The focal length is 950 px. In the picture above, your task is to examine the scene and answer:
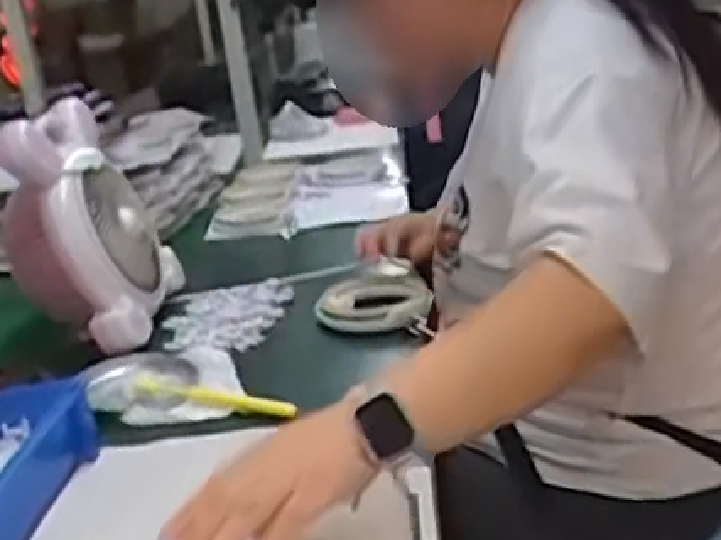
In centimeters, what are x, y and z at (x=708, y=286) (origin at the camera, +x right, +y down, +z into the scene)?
(34.0, 1.6, 93.3)

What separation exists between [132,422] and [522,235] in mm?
398

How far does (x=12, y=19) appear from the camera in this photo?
1.72 meters

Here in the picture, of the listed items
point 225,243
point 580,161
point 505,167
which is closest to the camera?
point 580,161

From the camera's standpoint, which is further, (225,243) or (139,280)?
(225,243)

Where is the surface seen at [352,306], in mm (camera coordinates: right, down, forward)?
(-9, 40, 1059)

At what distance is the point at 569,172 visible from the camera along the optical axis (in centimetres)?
78.4

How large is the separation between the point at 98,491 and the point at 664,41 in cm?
61.8

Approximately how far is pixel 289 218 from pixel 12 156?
56.9 cm

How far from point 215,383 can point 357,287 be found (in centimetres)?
26.2

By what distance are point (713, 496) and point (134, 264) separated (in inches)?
26.19

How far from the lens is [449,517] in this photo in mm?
1016

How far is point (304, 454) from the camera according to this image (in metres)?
0.63

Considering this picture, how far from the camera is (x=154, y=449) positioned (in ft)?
2.77

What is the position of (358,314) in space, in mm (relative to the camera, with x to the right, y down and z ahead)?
(-2, 49, 1044)

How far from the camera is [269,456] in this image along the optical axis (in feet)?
2.05

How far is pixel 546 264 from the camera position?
0.73 m

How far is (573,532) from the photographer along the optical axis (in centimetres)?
99.2

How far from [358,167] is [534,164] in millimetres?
991

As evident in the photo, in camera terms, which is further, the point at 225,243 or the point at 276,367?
the point at 225,243

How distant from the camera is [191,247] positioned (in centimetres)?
143.7

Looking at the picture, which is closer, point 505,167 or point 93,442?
point 93,442

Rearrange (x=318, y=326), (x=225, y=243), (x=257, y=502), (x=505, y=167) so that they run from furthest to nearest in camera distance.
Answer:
(x=225, y=243)
(x=318, y=326)
(x=505, y=167)
(x=257, y=502)
